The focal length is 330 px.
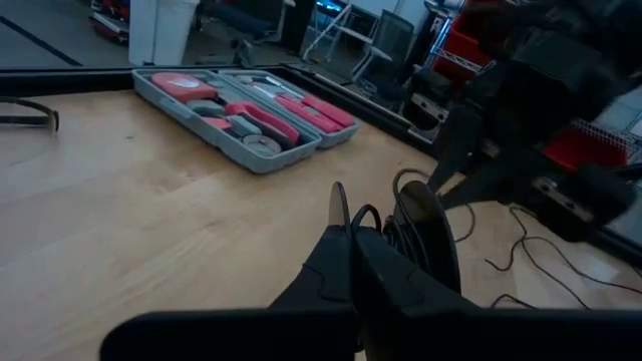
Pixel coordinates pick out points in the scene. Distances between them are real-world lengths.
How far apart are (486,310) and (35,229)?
23.8 cm

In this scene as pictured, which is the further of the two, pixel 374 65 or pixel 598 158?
pixel 374 65

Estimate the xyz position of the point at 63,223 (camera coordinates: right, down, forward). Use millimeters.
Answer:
(-158, 24, 196)

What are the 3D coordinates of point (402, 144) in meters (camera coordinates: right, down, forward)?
(0.144, -0.069, 0.586)

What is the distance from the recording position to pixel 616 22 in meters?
0.228

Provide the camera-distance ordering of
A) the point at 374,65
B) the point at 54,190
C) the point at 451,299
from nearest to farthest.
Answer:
1. the point at 451,299
2. the point at 54,190
3. the point at 374,65

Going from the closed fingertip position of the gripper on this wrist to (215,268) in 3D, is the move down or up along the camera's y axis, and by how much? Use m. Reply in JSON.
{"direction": "down", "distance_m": 0.036}

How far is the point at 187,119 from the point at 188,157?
1.94 inches

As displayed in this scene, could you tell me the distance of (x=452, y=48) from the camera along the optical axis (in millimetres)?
1652

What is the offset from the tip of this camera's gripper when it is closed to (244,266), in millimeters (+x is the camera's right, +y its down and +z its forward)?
(-64, 38, 112)

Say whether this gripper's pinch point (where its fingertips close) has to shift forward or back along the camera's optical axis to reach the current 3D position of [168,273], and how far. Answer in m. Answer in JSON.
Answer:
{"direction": "forward", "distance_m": 0.086}

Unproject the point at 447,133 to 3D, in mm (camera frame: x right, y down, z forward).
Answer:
(103, -41, 267)

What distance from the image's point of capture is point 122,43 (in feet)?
8.686

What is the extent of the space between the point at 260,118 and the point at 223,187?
0.481ft

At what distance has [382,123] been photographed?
611 millimetres

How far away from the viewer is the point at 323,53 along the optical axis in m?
4.438

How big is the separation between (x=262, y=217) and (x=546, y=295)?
31.3 cm

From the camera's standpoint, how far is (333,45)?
4430 mm

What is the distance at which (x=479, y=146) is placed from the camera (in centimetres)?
27.0

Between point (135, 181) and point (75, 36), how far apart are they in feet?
9.725

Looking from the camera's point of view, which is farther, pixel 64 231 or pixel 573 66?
pixel 573 66

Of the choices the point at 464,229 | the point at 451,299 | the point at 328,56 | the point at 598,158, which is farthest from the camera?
the point at 328,56

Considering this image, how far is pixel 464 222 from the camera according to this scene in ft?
1.372

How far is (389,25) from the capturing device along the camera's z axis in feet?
10.665

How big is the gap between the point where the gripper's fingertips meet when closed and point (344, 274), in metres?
0.039

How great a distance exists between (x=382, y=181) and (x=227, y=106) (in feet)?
0.704
